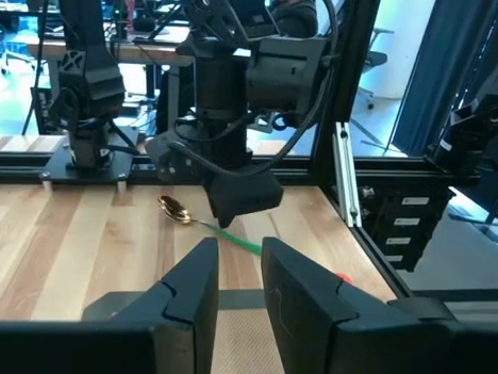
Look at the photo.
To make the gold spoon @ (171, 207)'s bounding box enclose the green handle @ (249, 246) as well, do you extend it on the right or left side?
right
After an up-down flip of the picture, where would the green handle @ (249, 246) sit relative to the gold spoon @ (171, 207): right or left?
right
